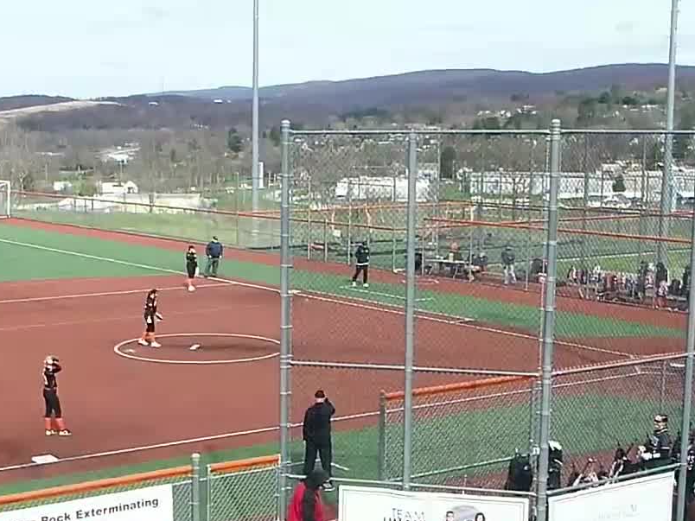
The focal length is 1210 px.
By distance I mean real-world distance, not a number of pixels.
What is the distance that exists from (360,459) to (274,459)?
13.4 feet

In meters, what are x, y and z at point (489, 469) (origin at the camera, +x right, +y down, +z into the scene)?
(1.89, 2.81, 16.44)

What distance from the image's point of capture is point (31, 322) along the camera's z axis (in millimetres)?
33719

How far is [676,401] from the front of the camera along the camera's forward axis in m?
21.0

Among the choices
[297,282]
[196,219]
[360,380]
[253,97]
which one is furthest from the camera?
[196,219]

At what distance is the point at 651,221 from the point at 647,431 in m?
18.1

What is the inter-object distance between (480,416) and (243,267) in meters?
28.4

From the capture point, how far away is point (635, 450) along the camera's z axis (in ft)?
47.6

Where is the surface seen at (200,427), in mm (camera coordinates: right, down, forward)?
(-2649, 3016, 21645)

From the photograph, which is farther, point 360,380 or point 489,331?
point 489,331

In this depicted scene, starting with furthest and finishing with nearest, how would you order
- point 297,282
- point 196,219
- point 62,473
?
point 196,219 > point 297,282 > point 62,473

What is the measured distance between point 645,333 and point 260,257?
23439 millimetres

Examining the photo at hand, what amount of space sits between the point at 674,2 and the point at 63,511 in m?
27.4

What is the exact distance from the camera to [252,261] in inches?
1958

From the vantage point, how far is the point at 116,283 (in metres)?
42.9

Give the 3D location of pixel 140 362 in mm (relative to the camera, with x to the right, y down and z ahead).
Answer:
(-4836, 2381, 27889)

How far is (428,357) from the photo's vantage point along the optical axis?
89.7ft

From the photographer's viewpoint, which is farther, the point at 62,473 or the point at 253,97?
the point at 253,97

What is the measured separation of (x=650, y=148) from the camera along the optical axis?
4016 centimetres

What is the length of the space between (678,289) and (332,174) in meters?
11.5

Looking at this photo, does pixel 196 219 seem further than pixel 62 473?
Yes

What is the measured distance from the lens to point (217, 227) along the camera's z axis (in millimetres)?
55030

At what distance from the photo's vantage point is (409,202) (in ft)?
40.9
